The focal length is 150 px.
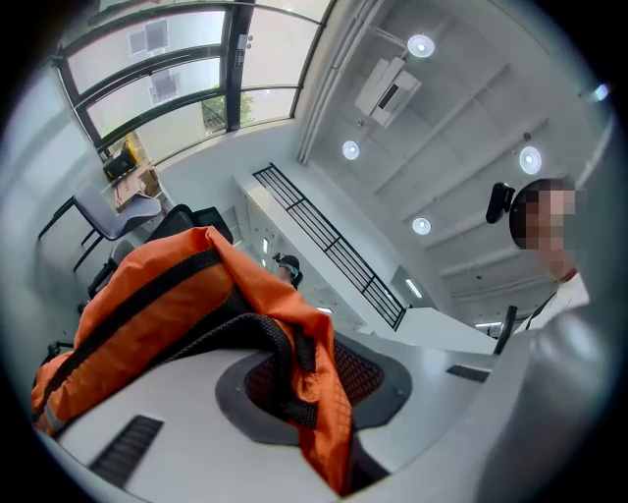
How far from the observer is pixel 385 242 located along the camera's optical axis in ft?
15.611

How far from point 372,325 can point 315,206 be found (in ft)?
11.932

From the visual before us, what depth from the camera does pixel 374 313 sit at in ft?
12.071

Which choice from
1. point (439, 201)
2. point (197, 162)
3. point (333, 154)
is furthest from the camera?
point (333, 154)

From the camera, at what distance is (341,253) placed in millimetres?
4084

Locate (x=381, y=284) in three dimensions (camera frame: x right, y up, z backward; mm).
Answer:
(2044, -1017, -4194)

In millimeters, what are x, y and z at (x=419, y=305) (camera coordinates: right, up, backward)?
(5062, -2596, -5991)

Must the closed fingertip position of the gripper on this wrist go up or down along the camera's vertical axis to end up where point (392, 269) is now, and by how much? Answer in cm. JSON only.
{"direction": "down", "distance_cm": 57.1}

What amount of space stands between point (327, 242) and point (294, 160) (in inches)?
124.30

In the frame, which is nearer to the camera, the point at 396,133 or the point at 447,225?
the point at 396,133

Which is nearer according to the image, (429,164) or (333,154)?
(429,164)

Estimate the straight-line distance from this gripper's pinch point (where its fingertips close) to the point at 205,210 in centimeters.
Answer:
102.5

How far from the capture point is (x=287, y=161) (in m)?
4.609

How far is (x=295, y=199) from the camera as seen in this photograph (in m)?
4.118

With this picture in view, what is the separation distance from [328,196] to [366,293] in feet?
10.317

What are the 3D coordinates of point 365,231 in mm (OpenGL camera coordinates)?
(1673, 618, -4595)

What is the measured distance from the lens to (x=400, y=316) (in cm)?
402.1

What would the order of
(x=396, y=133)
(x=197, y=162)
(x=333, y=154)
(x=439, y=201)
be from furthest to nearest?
(x=333, y=154) → (x=439, y=201) → (x=396, y=133) → (x=197, y=162)

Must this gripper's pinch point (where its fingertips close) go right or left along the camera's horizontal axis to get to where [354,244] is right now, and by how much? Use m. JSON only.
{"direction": "right", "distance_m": 1.225}

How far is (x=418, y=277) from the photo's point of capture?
15.621ft

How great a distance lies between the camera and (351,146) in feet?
11.564

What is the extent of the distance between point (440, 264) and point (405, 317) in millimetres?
3070

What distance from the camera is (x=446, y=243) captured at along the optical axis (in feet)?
14.342

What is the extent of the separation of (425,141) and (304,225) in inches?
161.60

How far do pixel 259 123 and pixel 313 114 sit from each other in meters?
1.522

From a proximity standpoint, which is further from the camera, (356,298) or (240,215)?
(240,215)

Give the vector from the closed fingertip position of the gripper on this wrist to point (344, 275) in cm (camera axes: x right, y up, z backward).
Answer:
(80.2, -58.5, -361.9)
